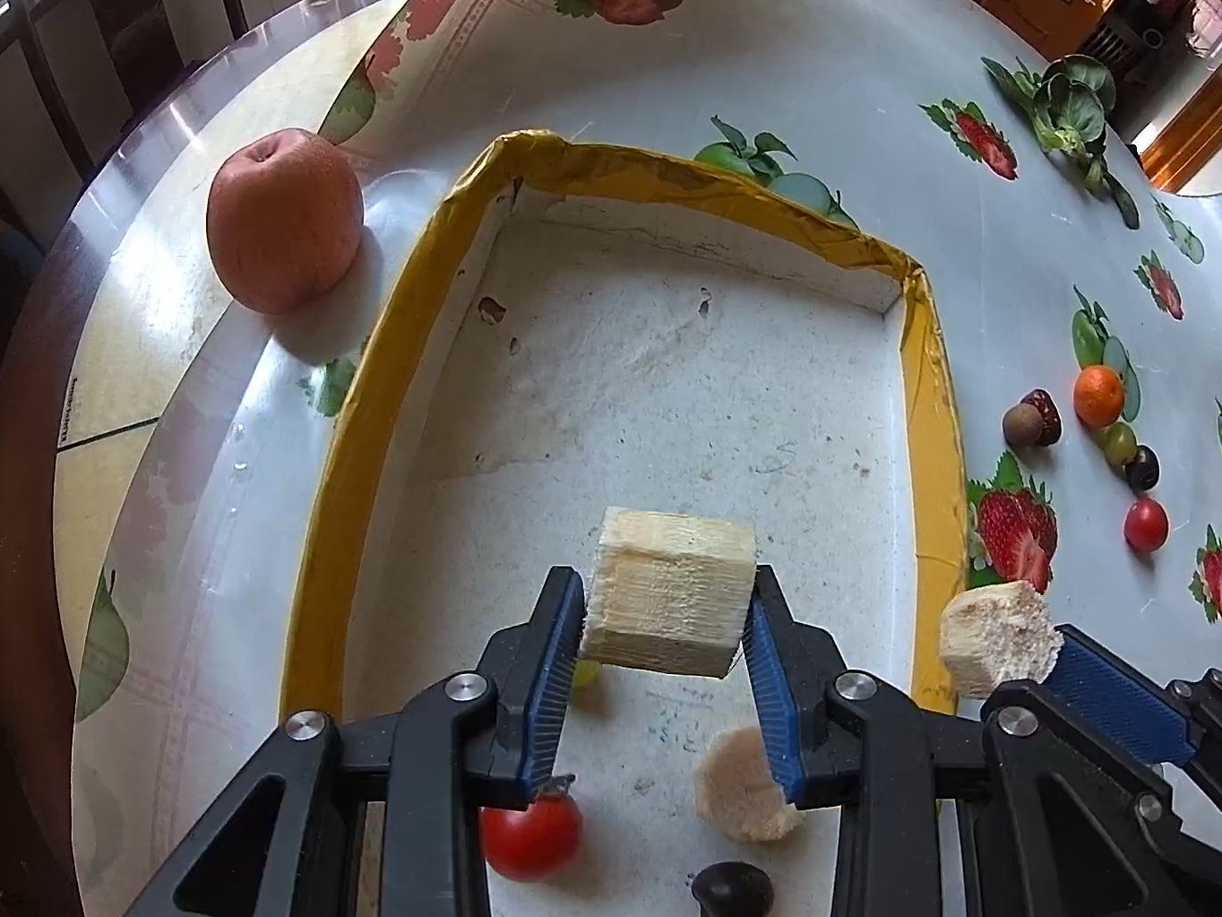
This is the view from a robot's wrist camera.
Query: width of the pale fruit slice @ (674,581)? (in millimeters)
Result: 30
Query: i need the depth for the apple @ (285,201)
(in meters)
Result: 0.147
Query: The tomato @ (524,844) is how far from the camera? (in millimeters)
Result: 115
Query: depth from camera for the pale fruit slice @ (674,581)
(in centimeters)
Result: 10.3
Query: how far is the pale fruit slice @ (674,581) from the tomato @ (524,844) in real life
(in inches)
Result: 3.6
